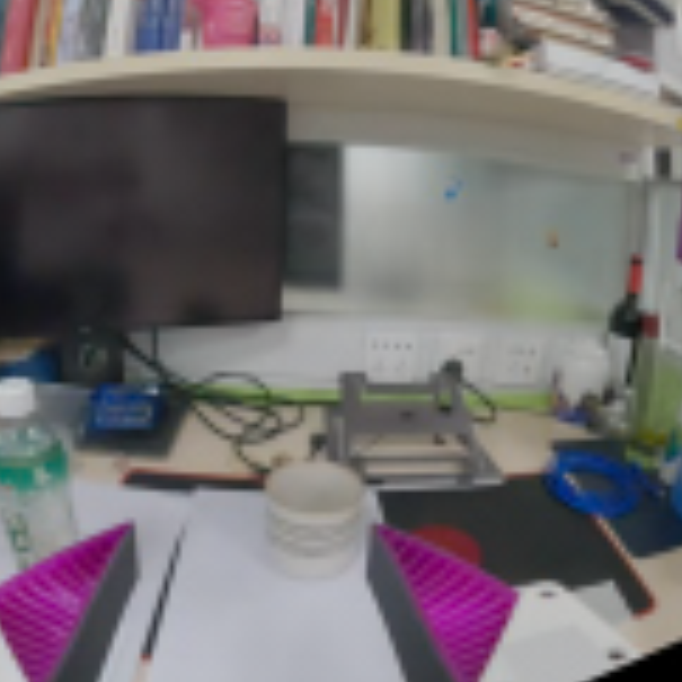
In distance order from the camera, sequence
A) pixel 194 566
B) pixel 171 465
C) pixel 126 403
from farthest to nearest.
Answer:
pixel 126 403, pixel 171 465, pixel 194 566

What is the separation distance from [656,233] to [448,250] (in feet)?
1.32

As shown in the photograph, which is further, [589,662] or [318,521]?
[318,521]

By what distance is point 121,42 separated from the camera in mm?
466

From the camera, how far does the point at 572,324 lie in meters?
0.83

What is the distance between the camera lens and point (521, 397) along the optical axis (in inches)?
32.28

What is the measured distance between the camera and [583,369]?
27.83 inches

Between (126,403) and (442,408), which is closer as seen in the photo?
(126,403)

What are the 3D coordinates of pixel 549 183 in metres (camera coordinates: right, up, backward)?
(0.362, 0.258, -0.749)

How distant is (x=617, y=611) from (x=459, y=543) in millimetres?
199

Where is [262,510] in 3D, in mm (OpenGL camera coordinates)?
(-80, -184, -510)

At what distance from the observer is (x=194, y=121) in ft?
1.90

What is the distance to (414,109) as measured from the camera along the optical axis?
0.65 m

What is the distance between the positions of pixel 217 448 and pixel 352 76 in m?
0.50

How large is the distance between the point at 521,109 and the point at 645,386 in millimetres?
449

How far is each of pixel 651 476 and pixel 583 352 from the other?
8.91 inches

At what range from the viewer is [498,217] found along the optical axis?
0.76 metres

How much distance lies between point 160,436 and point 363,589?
0.37m

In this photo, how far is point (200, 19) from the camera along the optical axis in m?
0.43

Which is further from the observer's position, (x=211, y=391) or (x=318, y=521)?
(x=211, y=391)

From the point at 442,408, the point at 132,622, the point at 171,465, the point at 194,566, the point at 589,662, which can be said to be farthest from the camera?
the point at 442,408

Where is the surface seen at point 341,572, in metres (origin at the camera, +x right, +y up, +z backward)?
(0.008, -0.213, -0.425)

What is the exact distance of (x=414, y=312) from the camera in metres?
0.80
